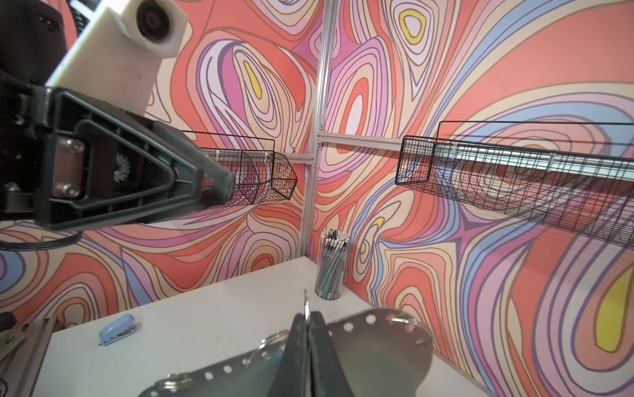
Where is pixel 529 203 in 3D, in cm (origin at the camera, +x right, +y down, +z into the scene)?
(44.3, 1.0, 43.4)

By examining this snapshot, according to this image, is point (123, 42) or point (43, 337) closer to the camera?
point (123, 42)

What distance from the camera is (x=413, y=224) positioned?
0.612 m

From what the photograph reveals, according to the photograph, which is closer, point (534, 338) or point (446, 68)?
point (534, 338)

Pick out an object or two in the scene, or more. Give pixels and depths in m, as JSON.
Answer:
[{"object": "blue stapler", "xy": [117, 329], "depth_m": 0.474}]

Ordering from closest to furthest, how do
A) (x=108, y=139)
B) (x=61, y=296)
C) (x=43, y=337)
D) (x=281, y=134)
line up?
(x=108, y=139) < (x=43, y=337) < (x=61, y=296) < (x=281, y=134)

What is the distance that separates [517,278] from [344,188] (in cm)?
48.9

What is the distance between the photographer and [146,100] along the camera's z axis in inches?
6.35

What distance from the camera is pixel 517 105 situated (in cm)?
44.1

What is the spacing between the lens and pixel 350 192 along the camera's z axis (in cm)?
77.5

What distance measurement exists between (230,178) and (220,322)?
546mm

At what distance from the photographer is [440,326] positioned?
563 millimetres

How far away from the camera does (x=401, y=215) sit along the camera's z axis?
64.0 centimetres

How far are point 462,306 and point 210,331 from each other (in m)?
0.600

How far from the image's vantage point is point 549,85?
1.338 ft

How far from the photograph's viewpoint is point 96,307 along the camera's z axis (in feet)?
1.841

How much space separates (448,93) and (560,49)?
0.176 meters

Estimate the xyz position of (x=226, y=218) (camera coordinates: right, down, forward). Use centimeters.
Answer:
(-25.4, 6.4, 72.9)
